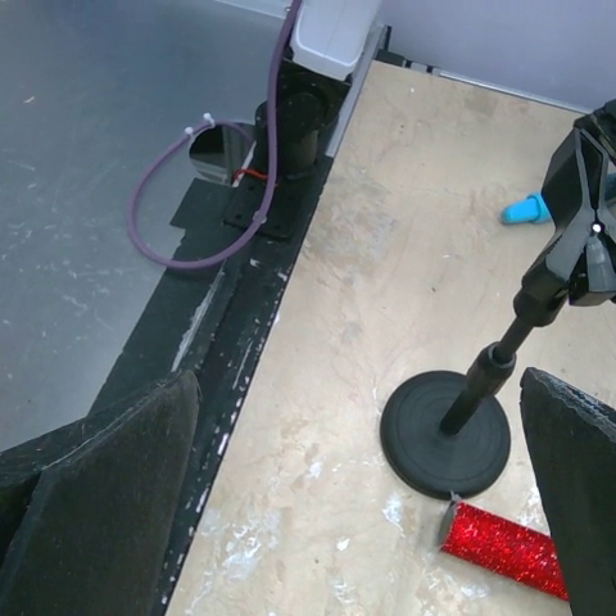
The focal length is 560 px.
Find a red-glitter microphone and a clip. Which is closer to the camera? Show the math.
Red-glitter microphone: at (507, 546), depth ≈ 40.0 cm
Clip: at (594, 245), depth ≈ 23.5 cm
Depths: 23.5 < 40.0
Answer: clip
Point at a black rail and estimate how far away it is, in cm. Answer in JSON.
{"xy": [245, 295], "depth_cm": 51.5}
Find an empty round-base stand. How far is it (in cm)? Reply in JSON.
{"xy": [444, 438], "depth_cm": 45.8}
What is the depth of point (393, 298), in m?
0.537
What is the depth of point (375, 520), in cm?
43.1
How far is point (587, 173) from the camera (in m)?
0.247
